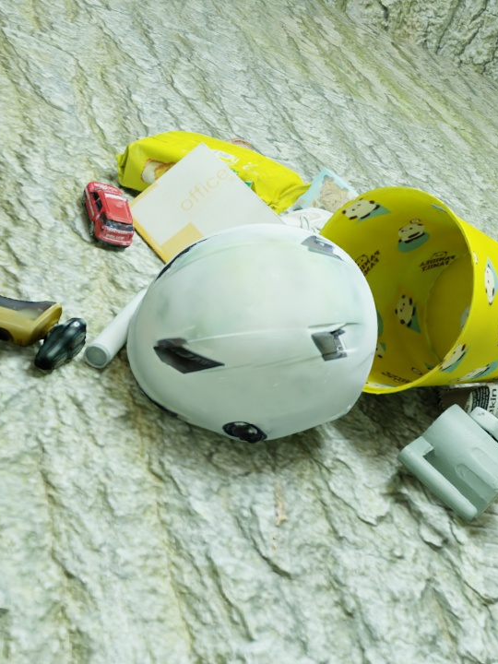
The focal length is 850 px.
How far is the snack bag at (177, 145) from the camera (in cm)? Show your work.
Opposite edges: (117, 156), (310, 185)
True size ≈ 27.5 cm
Apparent size = √((310 − 117)² + (185 − 156)²) = 195 px
Depth = focal length × true size / apparent size = 850 × 27.5 / 195 = 119.9 cm
